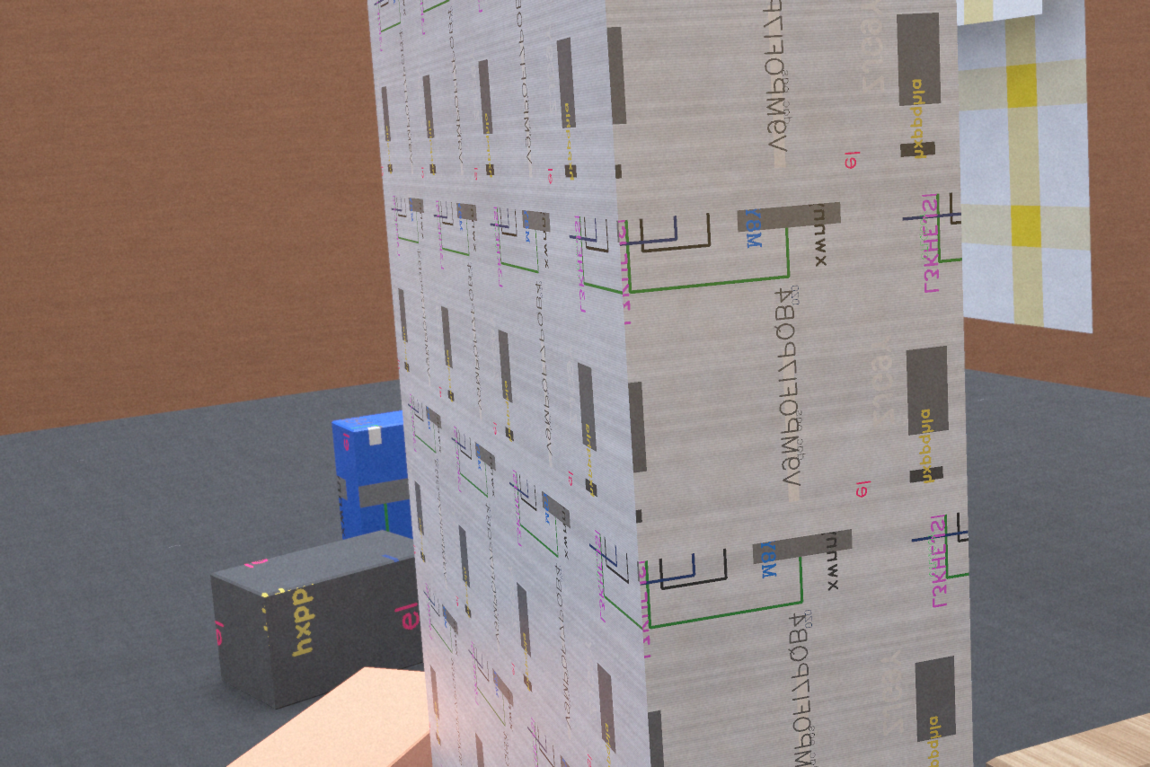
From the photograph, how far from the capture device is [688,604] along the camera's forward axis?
0.759 feet

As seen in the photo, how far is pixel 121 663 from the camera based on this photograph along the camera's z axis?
598 mm

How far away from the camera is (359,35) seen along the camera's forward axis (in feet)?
11.223

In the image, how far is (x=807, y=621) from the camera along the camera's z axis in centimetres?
23.8

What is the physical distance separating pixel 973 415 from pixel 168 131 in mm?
2755

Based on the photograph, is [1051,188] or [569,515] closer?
[569,515]

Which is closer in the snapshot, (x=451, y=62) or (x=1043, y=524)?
(x=451, y=62)

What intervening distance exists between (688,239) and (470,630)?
158 mm

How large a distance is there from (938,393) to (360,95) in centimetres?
331.6

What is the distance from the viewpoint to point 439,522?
37.4 centimetres

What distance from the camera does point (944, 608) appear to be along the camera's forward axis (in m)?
0.245

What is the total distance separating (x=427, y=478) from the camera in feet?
1.260

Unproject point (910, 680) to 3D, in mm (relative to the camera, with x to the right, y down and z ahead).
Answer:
(55, 49, 245)

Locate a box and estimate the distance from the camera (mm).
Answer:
[317,617], 544 mm

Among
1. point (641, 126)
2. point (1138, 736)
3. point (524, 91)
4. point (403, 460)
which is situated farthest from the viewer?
point (403, 460)

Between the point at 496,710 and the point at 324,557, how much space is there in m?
0.250

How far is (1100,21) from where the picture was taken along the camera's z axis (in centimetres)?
369.2

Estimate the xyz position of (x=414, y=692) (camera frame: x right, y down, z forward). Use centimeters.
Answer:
(-5.1, 9.8, 47.5)
